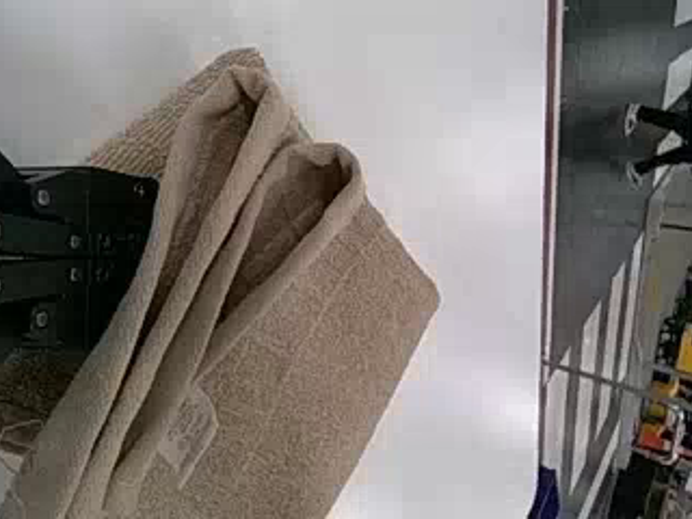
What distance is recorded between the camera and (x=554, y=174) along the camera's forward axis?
3174 mm

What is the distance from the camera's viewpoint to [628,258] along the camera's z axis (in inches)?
214.51

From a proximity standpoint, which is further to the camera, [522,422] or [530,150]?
[522,422]

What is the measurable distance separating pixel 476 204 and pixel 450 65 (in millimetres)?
125

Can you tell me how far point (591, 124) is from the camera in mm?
3623

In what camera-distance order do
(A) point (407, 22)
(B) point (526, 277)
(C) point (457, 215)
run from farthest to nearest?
1. (B) point (526, 277)
2. (C) point (457, 215)
3. (A) point (407, 22)

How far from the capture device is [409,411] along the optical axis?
40.6 centimetres

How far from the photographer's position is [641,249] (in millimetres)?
5961

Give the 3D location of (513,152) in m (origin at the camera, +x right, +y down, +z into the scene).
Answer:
(0.163, -0.105, 0.457)

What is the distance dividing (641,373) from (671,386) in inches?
34.21

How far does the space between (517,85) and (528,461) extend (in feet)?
1.739

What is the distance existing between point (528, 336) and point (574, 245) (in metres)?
3.589

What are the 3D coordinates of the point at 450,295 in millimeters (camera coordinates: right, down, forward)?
(93, 32, 419)

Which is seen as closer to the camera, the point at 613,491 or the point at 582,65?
the point at 582,65

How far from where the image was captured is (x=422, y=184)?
356 mm

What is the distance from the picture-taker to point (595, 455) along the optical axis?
5.937m

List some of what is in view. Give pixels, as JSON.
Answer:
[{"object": "towel", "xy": [314, 334]}]

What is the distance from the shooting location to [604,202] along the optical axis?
4300 mm
